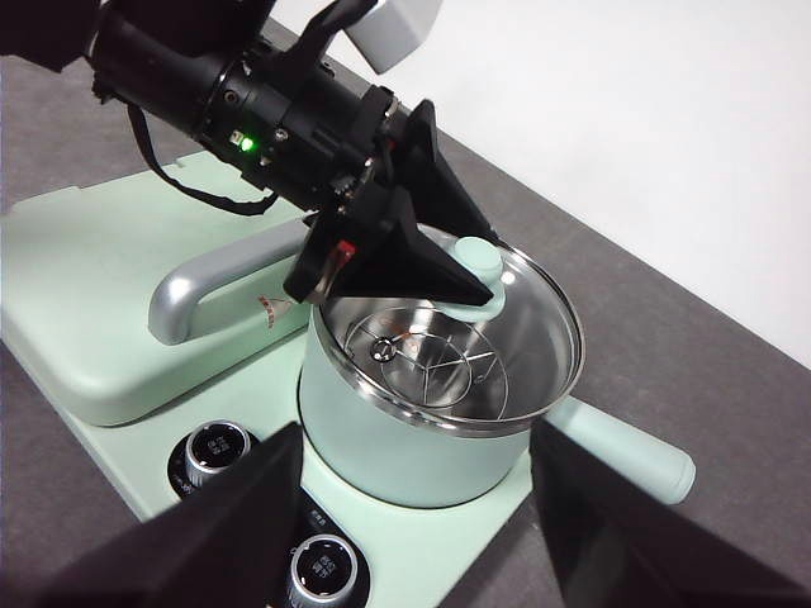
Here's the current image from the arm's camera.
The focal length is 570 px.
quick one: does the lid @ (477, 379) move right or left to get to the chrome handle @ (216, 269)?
left
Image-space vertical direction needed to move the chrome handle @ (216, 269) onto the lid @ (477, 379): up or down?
down
